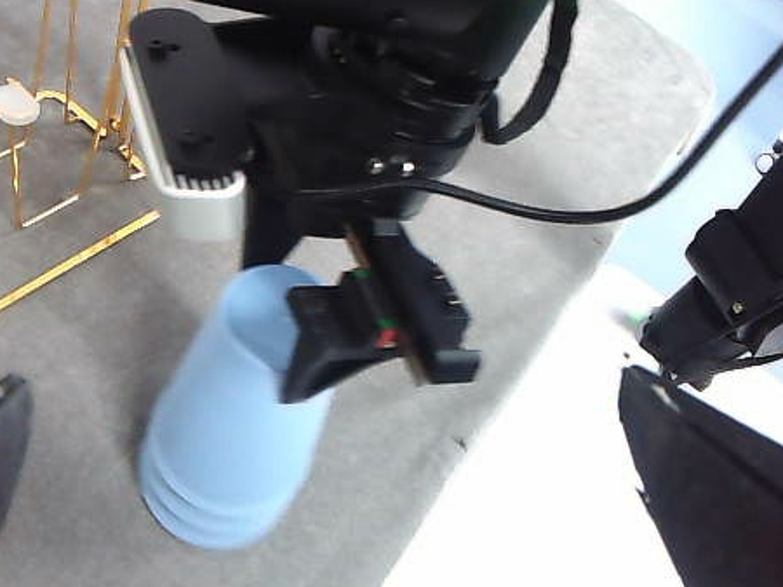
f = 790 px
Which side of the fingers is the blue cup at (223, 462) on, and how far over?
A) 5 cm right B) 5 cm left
B)
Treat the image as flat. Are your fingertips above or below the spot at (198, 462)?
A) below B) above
B)
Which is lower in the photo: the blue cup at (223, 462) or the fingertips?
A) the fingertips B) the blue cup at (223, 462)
B)
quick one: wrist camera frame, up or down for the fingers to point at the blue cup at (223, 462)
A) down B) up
A)
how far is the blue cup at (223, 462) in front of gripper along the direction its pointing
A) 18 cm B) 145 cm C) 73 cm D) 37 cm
A)
